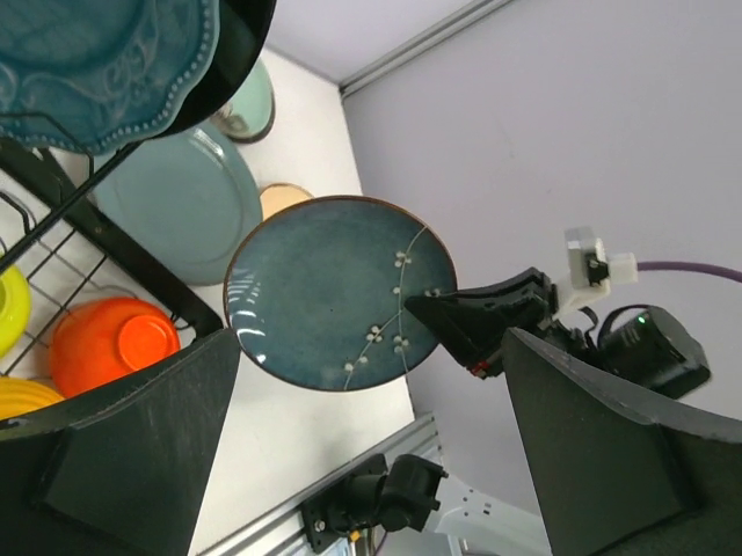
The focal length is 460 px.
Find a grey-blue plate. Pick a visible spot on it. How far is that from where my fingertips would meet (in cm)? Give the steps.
Where the fingertips would meet: at (368, 337), depth ≈ 14.9 cm
Grey-blue plate: at (322, 277), depth ≈ 41.5 cm
Forward = object depth − fingertip depth = 41.5 − 14.9 = 26.6 cm
Right of the fingertips ≈ -4.5 cm
Down from the fingertips ≈ -2.4 cm
Straight-line distance = √(forward² + right² + down²) = √(26.6² + (-4.5)² + (-2.4)²) = 27.1 cm
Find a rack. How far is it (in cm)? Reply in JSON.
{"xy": [75, 257], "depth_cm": 42.5}
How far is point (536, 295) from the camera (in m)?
0.38
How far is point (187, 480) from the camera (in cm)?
11.0
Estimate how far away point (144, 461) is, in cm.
9.0
